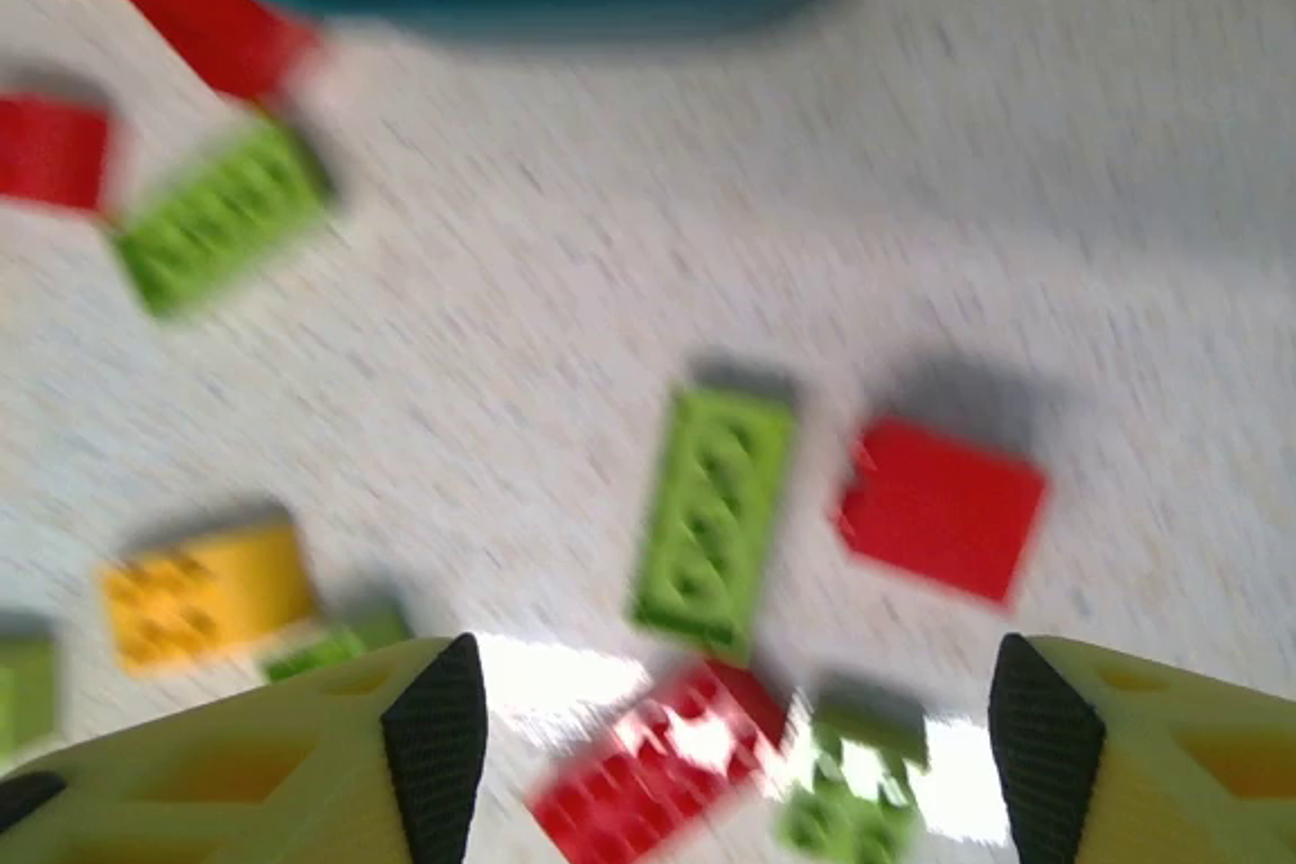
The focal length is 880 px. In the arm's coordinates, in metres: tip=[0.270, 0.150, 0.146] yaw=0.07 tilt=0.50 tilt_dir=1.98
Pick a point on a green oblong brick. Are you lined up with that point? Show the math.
Green oblong brick: at (716, 514)
Where the gripper would land: (830, 493)
Gap right in the picture ≈ -0.027 m
Gap up in the picture ≈ -0.005 m
Picture right, in the arm's axes = (cos(yaw), sin(yaw)) = (cos(0.07), sin(0.07)) = (0.998, 0.070)
Picture up, in the arm's axes = (-sin(yaw), cos(yaw)) = (-0.070, 0.998)
Move = gap right × picture right + gap up × picture up = -0.027 × (0.998, 0.070) + (-0.005) × (-0.070, 0.998) = (-0.027, -0.007) m
New position = tip + move = (0.270, 0.150) + (-0.027, -0.007) = (0.243, 0.143) m
Distance to move = √((-0.027)² + (-0.007)²) = 0.028 m
Lined up (within 0.02 m)? 0.028 ≥ 0.02, so no
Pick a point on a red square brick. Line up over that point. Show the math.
Red square brick: at (941, 507)
Where the gripper would land: (830, 493)
Gap right in the picture ≈ 0.026 m
Gap up in the picture ≈ 0.001 m
Picture right, in the arm's axes = (cos(yaw), sin(yaw)) = (cos(0.07), sin(0.07)) = (0.998, 0.070)
Picture up, in the arm's axes = (-sin(yaw), cos(yaw)) = (-0.070, 0.998)
Move = gap right × picture right + gap up × picture up = 0.026 × (0.998, 0.070) + 0.001 × (-0.070, 0.998) = (0.026, 0.003) m
New position = tip + move = (0.270, 0.150) + (0.026, 0.003) = (0.296, 0.153) m
Distance to move = √(0.026² + 0.003²) = 0.026 m
Lined up to begin with (within 0.02 m)? 0.026 ≥ 0.02, so no
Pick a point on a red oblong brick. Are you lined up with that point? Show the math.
Red oblong brick: at (664, 777)
Where the gripper would land: (830, 493)
Gap right in the picture ≈ -0.040 m
Gap up in the picture ≈ -0.070 m
Picture right, in the arm's axes = (cos(yaw), sin(yaw)) = (cos(0.07), sin(0.07)) = (0.998, 0.070)
Picture up, in the arm's axes = (-sin(yaw), cos(yaw)) = (-0.070, 0.998)
Move = gap right × picture right + gap up × picture up = -0.040 × (0.998, 0.070) + (-0.070) × (-0.070, 0.998) = (-0.035, -0.073) m
New position = tip + move = (0.270, 0.150) + (-0.035, -0.073) = (0.235, 0.077) m
Distance to move = √((-0.035)² + (-0.073)²) = 0.081 m
Lined up (within 0.02 m)? 0.081 ≥ 0.02, so no
